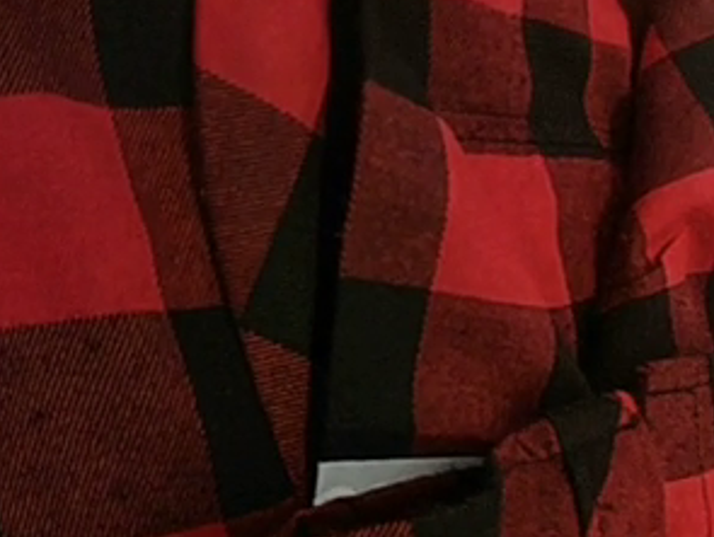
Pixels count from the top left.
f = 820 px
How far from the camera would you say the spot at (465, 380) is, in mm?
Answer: 165
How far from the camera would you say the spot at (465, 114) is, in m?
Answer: 0.186
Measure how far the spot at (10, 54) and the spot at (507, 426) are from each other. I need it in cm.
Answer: 12.3
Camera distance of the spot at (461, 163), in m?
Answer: 0.165
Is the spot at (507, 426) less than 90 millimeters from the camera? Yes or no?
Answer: no
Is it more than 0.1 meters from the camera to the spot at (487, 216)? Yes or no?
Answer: yes
